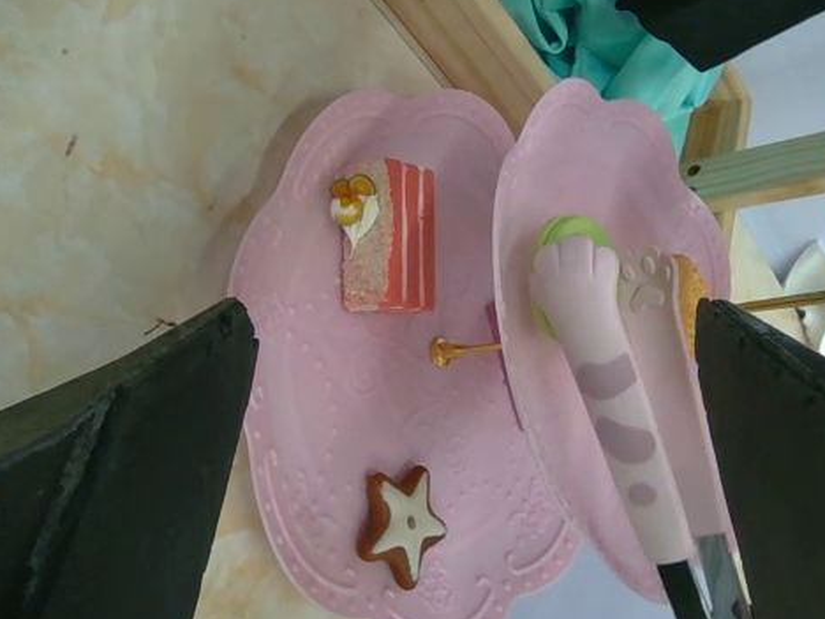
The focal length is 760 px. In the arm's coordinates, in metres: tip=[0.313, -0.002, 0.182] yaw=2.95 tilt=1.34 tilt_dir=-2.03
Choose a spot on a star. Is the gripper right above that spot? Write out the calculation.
Star: at (406, 529)
Going straight down, the gripper lands at: (98, 385)
Gap right in the image ~ 0.134 m
Gap up in the image ~ -0.048 m
Image right, in the arm's axes = (cos(yaw), sin(yaw)) = (cos(2.95), sin(2.95)) = (-0.982, 0.190)
Image up, in the arm's axes = (-sin(yaw), cos(yaw)) = (-0.190, -0.982)
Move = gap right * image right + gap up * image up = 0.134 * (-0.982, 0.190) + (-0.048) * (-0.190, -0.982) = (-0.122, 0.073) m
Target = tip + move = (0.313, -0.002) + (-0.122, 0.073) = (0.191, 0.071) m
Length of the move = sqrt((-0.122)**2 + 0.073**2) = 0.142 m
Lined up (within 0.02 m)? 0.142 >= 0.02, so no
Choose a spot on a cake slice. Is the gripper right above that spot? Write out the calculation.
Cake slice: at (385, 191)
Going straight down, the gripper lands at: (98, 385)
Gap right in the image ~ 0.092 m
Gap up in the image ~ 0.088 m
Image right, in the arm's axes = (cos(yaw), sin(yaw)) = (cos(2.95), sin(2.95)) = (-0.982, 0.190)
Image up, in the arm's axes = (-sin(yaw), cos(yaw)) = (-0.190, -0.982)
Move = gap right * image right + gap up * image up = 0.092 * (-0.982, 0.190) + 0.088 * (-0.190, -0.982) = (-0.107, -0.069) m
Target = tip + move = (0.313, -0.002) + (-0.107, -0.069) = (0.206, -0.071) m
Length of the move = sqrt((-0.107)**2 + (-0.069)**2) = 0.127 m
Lined up (within 0.02 m)? 0.127 >= 0.02, so no
